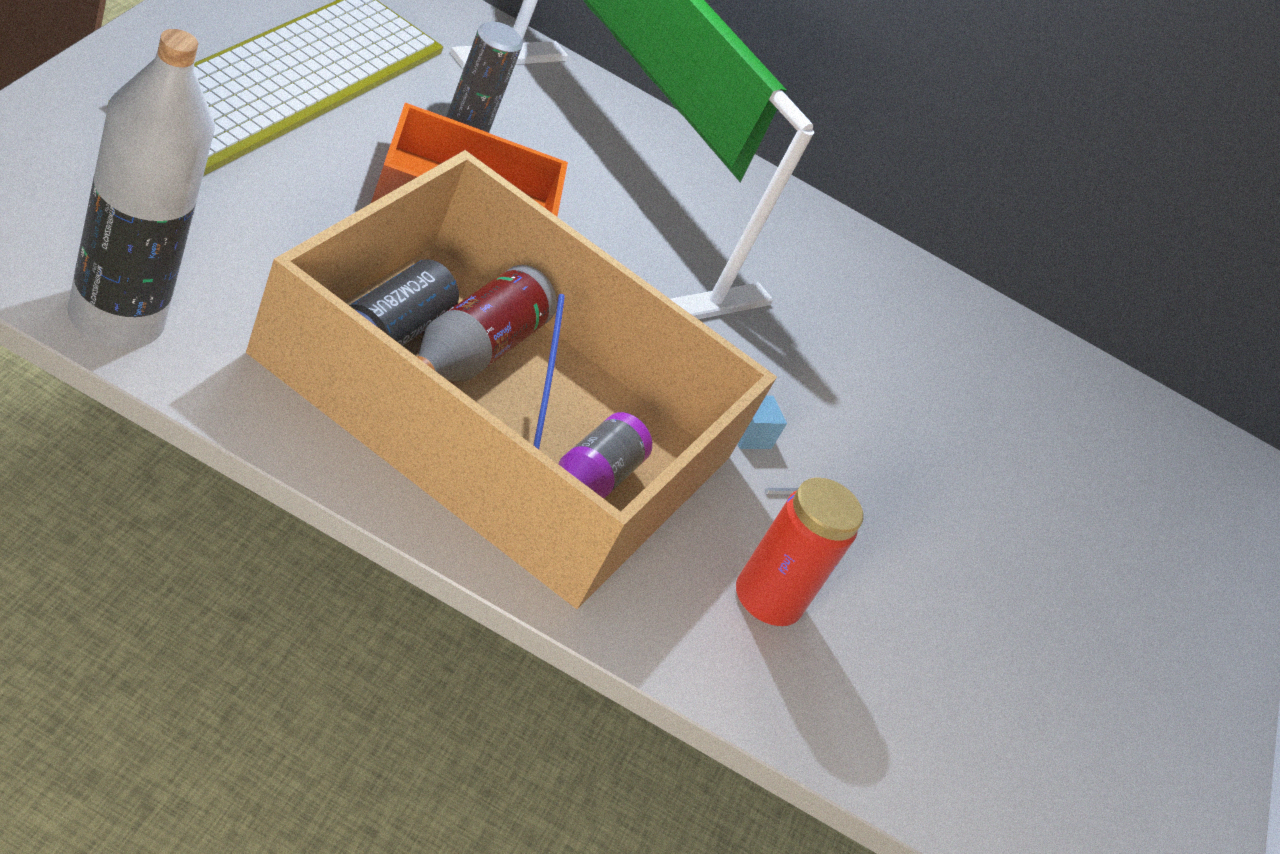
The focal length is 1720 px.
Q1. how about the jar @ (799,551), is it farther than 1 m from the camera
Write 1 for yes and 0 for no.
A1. 1

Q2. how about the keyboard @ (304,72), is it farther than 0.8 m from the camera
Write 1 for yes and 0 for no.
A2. 1

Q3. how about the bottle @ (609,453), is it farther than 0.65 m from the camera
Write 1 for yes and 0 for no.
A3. 1

